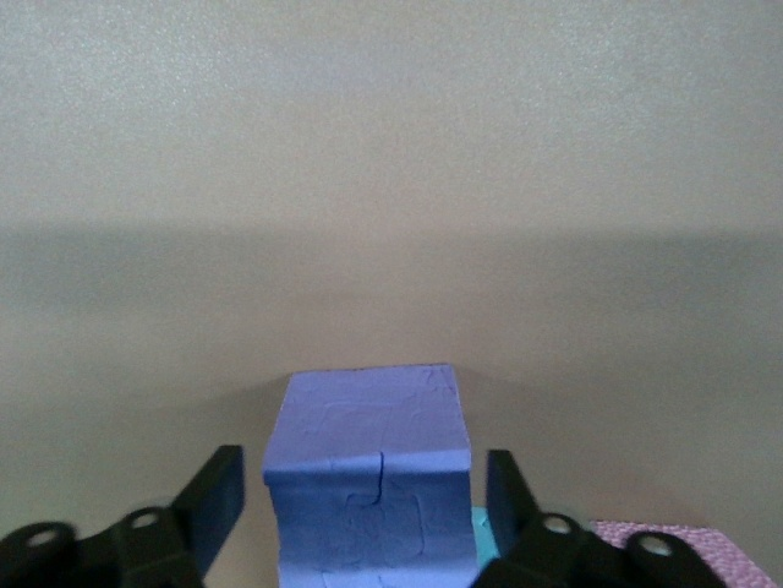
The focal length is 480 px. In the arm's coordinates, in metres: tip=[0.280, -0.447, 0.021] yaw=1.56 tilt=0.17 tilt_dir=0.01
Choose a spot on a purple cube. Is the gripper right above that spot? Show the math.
Purple cube: at (367, 473)
Where the gripper would land: (365, 478)
Offset right in the picture ≈ 0.003 m
Offset up in the picture ≈ 0.021 m
Picture right, in the arm's axes = (cos(yaw), sin(yaw)) = (cos(1.56), sin(1.56)) = (0.011, 1.000)
Picture up, in the arm's axes = (-sin(yaw), cos(yaw)) = (-1.000, 0.011)
Move = offset right · picture right + offset up · picture up = 0.003 · (0.011, 1.000) + 0.021 · (-1.000, 0.011) = (-0.021, 0.003) m
New position = tip + move = (0.280, -0.447) + (-0.021, 0.003) = (0.259, -0.444) m
Distance to move = √((-0.021)² + 0.003²) = 0.021 m
Lined up (within 0.02 m)? 0.021 ≥ 0.02, so no
